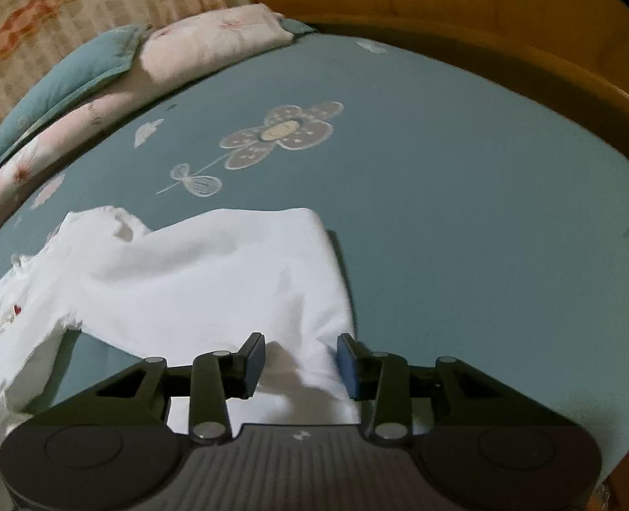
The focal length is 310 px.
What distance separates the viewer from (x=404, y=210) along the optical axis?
21.8 cm

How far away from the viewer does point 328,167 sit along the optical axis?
0.273m

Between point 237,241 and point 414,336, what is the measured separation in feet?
0.426

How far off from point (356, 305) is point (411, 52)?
0.507 m

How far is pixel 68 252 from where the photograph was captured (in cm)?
30.7

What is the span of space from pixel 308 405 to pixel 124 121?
891 millimetres

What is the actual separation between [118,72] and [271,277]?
754mm

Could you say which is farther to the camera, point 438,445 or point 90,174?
point 90,174

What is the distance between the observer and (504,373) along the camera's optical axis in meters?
0.132

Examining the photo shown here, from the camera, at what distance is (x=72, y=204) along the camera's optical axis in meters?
0.438

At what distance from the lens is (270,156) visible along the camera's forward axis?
316 millimetres

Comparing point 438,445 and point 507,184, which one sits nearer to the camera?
point 438,445

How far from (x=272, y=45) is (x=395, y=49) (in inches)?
15.05

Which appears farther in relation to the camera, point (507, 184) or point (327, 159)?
point (327, 159)

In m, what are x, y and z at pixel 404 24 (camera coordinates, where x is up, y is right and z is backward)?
(0.414, 0.163, -0.420)

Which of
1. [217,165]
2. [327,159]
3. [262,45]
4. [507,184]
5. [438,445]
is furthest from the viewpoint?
[262,45]

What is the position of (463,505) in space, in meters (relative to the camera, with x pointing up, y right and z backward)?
(-0.040, 0.025, -0.033)

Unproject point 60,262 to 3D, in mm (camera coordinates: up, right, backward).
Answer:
(-4, -329, -301)

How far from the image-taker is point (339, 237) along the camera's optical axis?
8.51 inches

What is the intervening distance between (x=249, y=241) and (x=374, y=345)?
0.107 meters

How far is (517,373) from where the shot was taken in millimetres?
129

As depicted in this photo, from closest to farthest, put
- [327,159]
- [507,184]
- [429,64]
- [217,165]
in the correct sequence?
[507,184]
[327,159]
[217,165]
[429,64]

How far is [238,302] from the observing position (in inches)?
6.83
